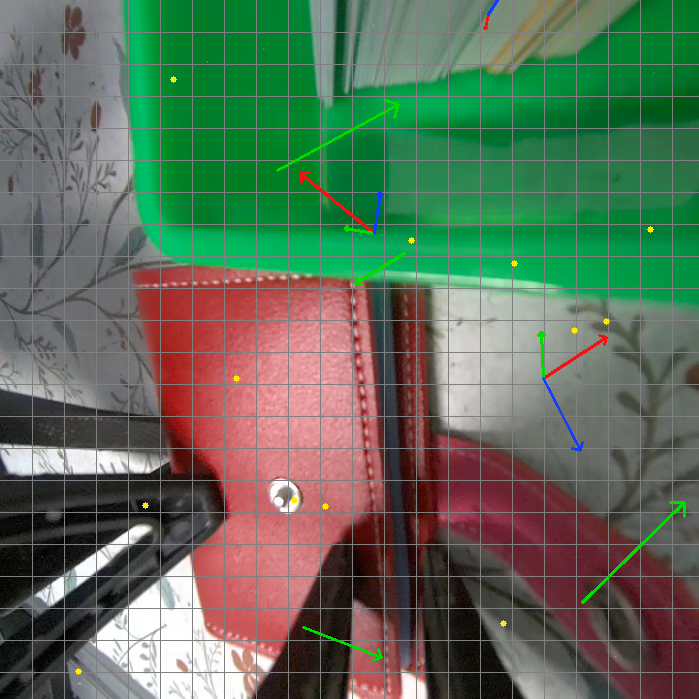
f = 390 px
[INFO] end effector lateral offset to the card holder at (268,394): 27 mm left
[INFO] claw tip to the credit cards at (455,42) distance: 102 mm
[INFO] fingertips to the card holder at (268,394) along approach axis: 14 mm
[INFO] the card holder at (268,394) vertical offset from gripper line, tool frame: 37 mm up
